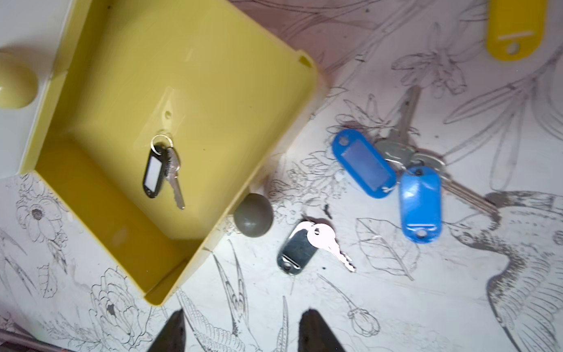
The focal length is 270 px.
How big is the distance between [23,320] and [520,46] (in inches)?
24.83

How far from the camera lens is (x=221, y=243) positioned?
0.797 feet

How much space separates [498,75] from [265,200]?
0.148 meters

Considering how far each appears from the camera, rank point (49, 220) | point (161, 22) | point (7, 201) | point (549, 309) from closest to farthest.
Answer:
point (549, 309) < point (161, 22) < point (49, 220) < point (7, 201)

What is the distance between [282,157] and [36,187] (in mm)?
326

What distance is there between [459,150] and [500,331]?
10.9cm

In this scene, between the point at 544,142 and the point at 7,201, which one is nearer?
the point at 544,142

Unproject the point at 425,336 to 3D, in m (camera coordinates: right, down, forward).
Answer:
(0.097, 0.103, 0.207)

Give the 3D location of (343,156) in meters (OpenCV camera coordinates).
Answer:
(0.039, -0.012, 0.187)

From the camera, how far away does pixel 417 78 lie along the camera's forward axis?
178 mm

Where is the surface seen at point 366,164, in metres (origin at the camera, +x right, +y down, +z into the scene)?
(0.053, -0.007, 0.187)

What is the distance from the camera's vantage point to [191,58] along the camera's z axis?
21.1 cm

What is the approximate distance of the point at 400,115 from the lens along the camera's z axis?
0.184m

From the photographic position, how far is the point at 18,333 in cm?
39.3

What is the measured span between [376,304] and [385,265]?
3.0 cm

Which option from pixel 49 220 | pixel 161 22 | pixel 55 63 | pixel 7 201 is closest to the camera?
pixel 55 63

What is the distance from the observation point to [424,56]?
0.573ft

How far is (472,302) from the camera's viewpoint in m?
0.195

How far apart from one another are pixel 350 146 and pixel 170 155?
151 mm

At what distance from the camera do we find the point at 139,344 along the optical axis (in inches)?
11.96

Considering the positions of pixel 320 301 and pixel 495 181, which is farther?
pixel 320 301

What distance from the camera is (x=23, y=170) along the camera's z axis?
0.643 feet

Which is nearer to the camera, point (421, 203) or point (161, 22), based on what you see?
point (421, 203)
